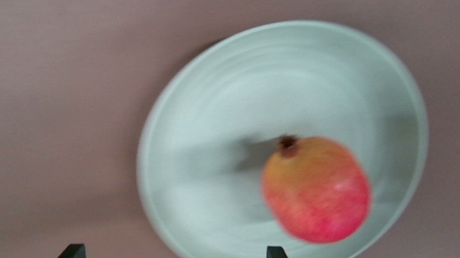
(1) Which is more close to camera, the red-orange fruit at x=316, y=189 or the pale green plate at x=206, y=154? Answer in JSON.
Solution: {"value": "red-orange fruit"}
